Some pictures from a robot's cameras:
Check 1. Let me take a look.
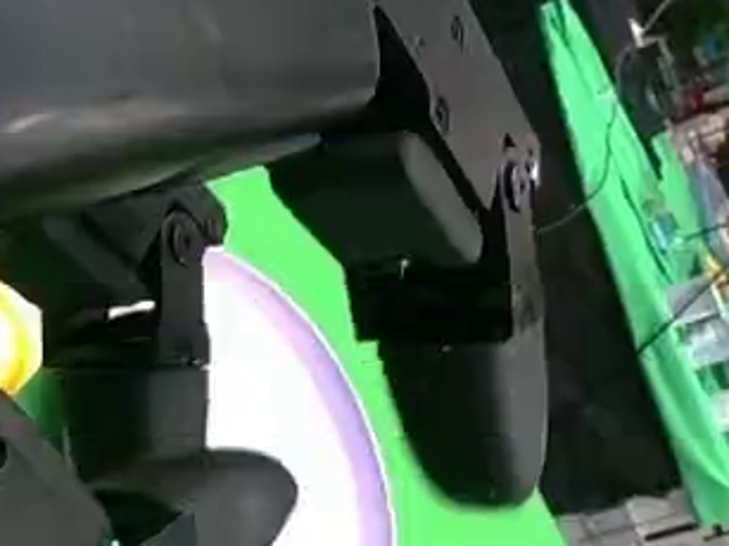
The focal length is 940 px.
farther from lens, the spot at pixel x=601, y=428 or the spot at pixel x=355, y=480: The spot at pixel x=601, y=428
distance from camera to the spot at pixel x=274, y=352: 441 mm
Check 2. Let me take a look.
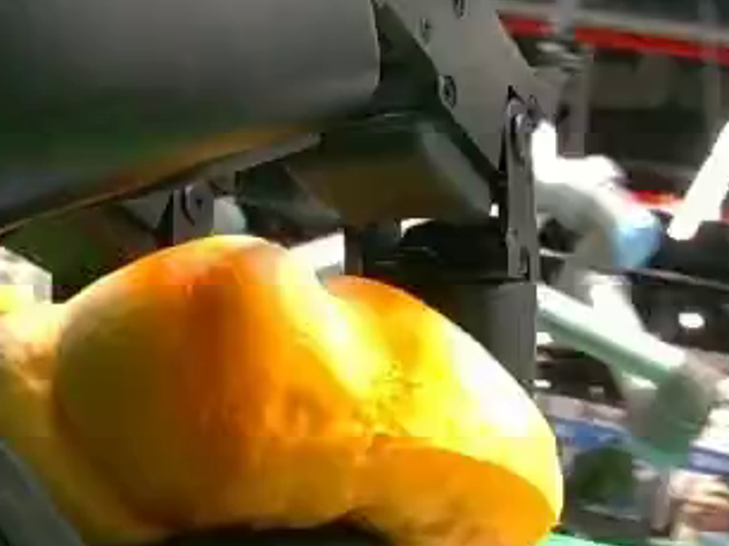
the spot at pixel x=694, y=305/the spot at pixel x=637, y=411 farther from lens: The spot at pixel x=694, y=305
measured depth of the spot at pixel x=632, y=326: 1545 mm
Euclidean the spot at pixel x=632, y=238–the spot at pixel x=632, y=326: 207 mm
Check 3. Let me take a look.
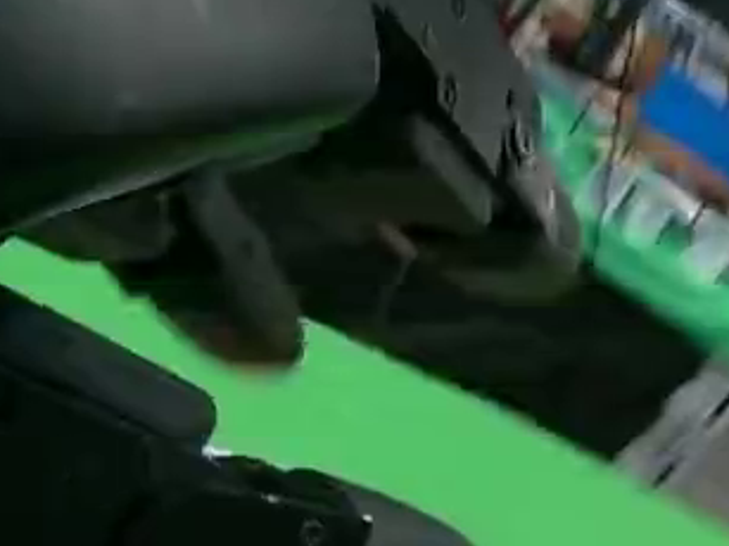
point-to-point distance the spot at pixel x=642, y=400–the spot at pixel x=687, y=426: 67 mm
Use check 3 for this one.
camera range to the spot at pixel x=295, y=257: 1009 mm
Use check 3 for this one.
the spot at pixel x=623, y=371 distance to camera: 1031 mm
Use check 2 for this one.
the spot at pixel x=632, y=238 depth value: 1682 mm
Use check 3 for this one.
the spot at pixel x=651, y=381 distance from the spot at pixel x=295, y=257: 418 mm
